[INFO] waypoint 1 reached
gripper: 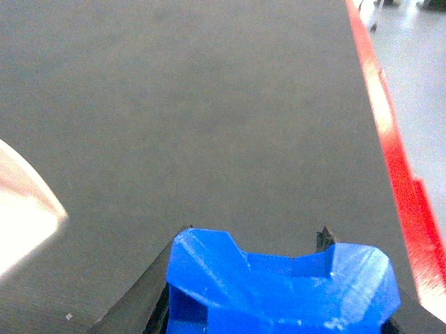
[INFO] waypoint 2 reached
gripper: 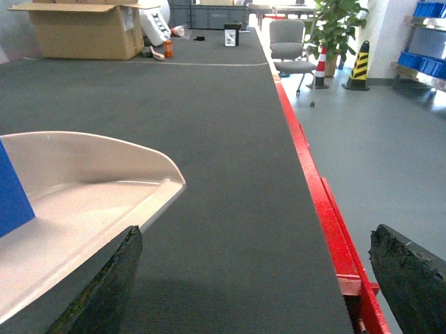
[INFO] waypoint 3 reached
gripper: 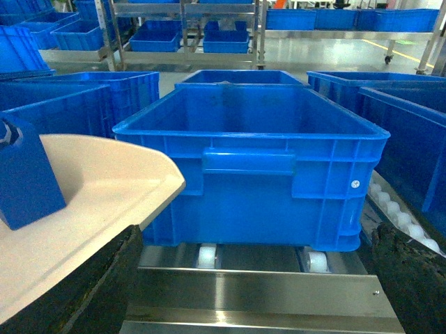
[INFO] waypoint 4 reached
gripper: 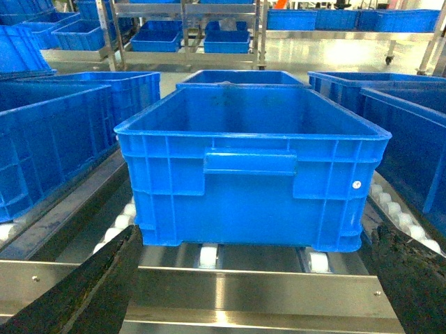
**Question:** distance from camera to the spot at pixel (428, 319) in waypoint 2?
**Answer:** About 72 millimetres

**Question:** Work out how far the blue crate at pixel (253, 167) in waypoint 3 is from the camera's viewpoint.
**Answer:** About 312 millimetres

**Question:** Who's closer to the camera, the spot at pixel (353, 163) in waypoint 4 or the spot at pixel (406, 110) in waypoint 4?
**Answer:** The spot at pixel (353, 163) in waypoint 4

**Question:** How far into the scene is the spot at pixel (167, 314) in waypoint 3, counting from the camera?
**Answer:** About 356 millimetres

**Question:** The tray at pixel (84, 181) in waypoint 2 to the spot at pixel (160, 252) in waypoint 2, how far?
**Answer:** About 135 millimetres

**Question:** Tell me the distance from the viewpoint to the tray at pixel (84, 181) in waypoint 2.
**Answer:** About 304 millimetres

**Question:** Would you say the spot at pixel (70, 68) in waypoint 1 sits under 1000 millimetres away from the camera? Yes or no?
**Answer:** Yes

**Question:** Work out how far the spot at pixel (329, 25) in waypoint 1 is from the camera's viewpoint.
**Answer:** About 648 millimetres

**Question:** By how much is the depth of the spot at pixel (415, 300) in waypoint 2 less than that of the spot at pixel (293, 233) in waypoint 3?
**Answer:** 290 millimetres

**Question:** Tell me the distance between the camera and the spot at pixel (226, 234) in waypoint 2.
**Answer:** About 401 millimetres

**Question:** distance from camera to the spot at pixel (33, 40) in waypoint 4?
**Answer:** About 1075 millimetres

